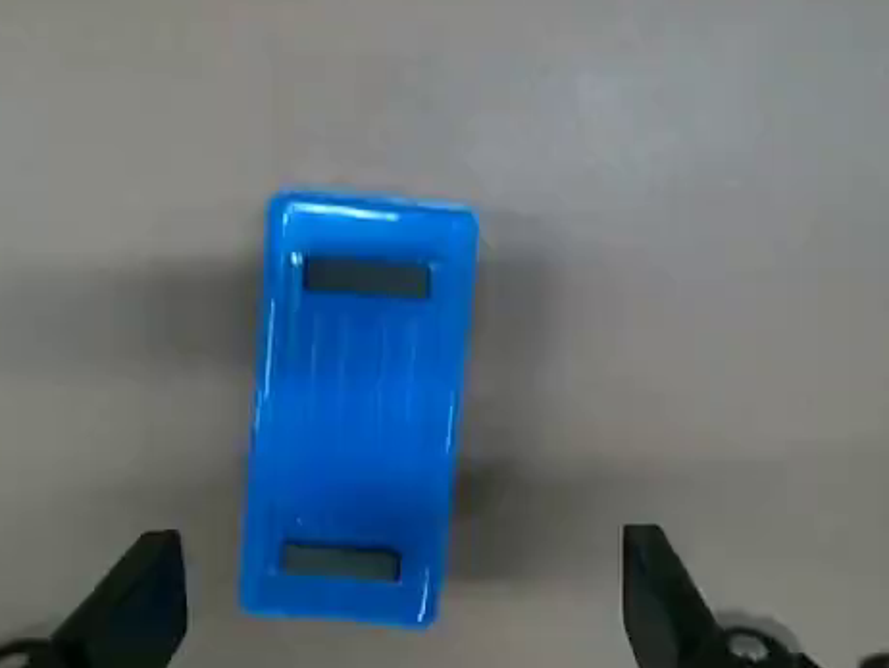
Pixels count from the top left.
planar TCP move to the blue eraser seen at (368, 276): left: 1.1 cm, then up: 5.0 cm
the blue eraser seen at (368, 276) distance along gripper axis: 2.9 cm
